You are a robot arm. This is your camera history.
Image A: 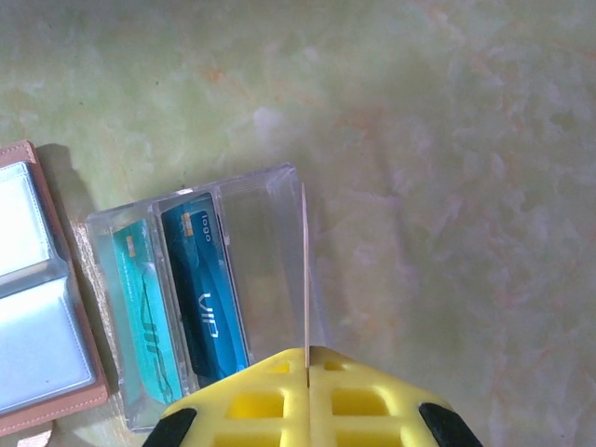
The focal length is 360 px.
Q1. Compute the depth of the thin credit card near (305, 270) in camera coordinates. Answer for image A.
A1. 208 millimeters.

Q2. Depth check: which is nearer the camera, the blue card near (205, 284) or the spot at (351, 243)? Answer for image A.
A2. The blue card near (205, 284).

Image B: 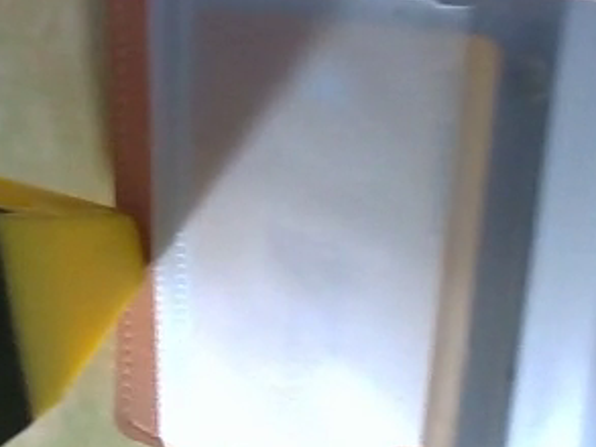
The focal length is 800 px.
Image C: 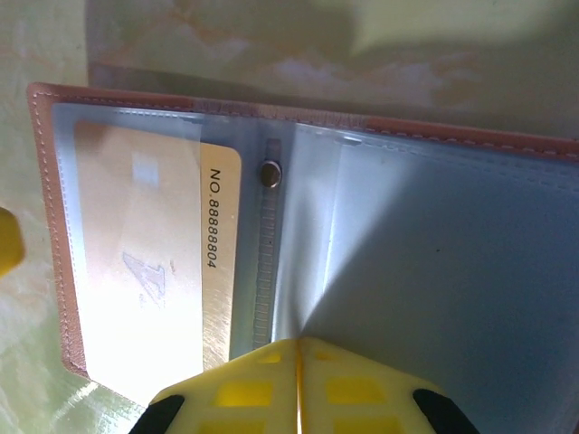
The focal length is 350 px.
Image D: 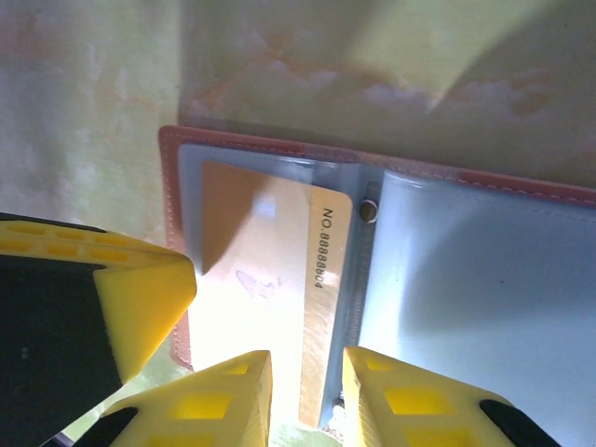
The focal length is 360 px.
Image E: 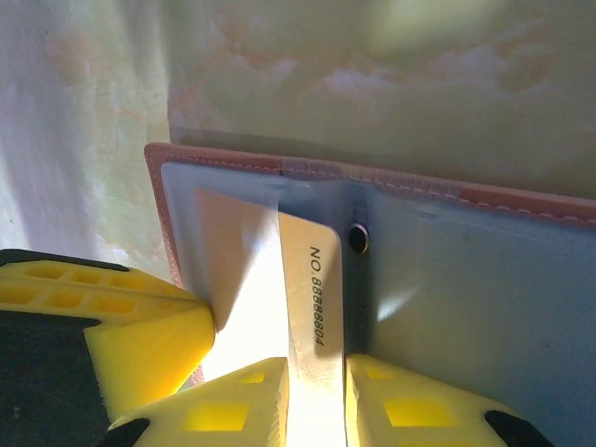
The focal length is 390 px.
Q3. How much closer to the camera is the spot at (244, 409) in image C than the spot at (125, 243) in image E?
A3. 122 millimeters.

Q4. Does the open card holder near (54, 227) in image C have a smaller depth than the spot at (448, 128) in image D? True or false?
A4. False.

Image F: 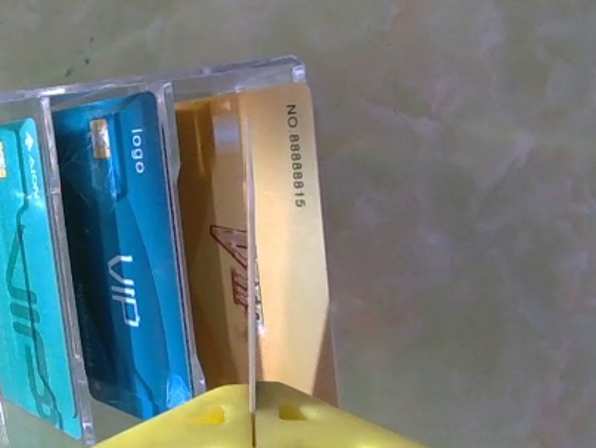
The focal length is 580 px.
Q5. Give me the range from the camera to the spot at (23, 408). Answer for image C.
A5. 200 millimeters.

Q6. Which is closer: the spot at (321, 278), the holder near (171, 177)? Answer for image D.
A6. The spot at (321, 278).

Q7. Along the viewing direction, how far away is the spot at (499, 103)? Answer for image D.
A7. 81 millimeters.

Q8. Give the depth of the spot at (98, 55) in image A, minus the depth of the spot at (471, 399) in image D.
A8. 151 millimeters.

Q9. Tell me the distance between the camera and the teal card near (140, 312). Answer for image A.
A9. 186 millimeters.

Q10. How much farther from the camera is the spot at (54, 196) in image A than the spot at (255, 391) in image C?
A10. 144 millimeters.

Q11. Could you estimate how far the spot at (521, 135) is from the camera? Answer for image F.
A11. 210 millimeters.

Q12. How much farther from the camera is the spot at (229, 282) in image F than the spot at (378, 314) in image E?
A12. 73 millimeters.

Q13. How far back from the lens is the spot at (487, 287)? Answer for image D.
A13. 90 millimeters.

